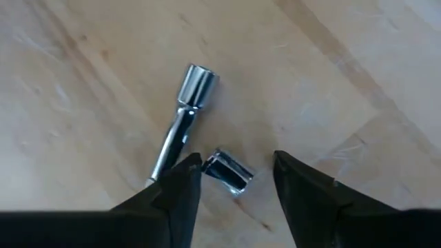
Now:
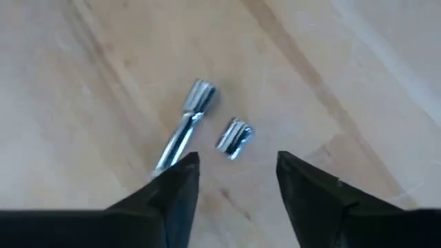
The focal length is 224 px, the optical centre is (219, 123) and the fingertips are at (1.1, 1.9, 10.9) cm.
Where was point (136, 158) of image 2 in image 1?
[126, 167]
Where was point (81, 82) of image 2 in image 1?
[54, 82]
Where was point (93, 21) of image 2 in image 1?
[61, 8]
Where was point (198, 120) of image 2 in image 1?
[197, 115]
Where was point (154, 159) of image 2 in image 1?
[148, 167]
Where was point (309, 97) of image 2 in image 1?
[332, 73]
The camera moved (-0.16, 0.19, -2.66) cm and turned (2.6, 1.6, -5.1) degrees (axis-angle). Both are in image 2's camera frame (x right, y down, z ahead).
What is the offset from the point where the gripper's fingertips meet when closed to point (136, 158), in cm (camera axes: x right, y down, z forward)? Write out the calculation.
Match in image 1: (126, 167)
Lens distortion: small
With the camera's turn undone = (126, 167) rotated by (-2.6, -1.6, 5.1) degrees = (114, 169)
Parallax in x = 114 - 136 = -22 px
Pixels from centre = 114 - 219 = -105 px
Depth = (focal length * move right - pixels from centre * move ahead) / parallax = (224 * (-0.16) - (-105) * (-2.66)) / (-22) = (-35.84 - 279.3) / (-22) = -315.14 / (-22) = 14.3 cm
Right of the camera = (x - centre x) * depth / focal length = (136 - 219) * 14.3 / 224 = -5.3 cm
Down from the camera = (y - centre y) * depth / focal length = (158 - 123) * 14.3 / 224 = 2.2 cm
Offset = (right, down, depth) - fingertips = (-5.3, 2.2, 14.3) - (1.1, 1.9, 10.9) = (-6.4, 0.3, 3.4) cm
Would the fingertips close on that exact spot? no
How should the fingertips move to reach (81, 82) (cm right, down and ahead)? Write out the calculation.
Match in image 1: (54, 82)
Lens distortion: small
With the camera's turn undone = (54, 82) rotated by (-2.6, -1.6, 5.1) degrees = (50, 77)
Parallax in x = 50 - 81 = -31 px
Pixels from centre = 50 - 219 = -169 px
Depth = (focal length * move right - pixels from centre * move ahead) / parallax = (224 * (-0.16) - (-169) * (-2.66)) / (-31) = (-35.84 - 449.54) / (-31) = -485.38 / (-31) = 15.7 cm
Right of the camera = (x - centre x) * depth / focal length = (81 - 219) * 15.7 / 224 = -9.7 cm
Down from the camera = (y - centre y) * depth / focal length = (82 - 123) * 15.7 / 224 = -2.9 cm
Offset = (right, down, depth) - fingertips = (-9.7, -2.9, 15.7) - (1.1, 1.9, 10.9) = (-10.8, -4.8, 4.8) cm
Would the fingertips close on that exact spot? no
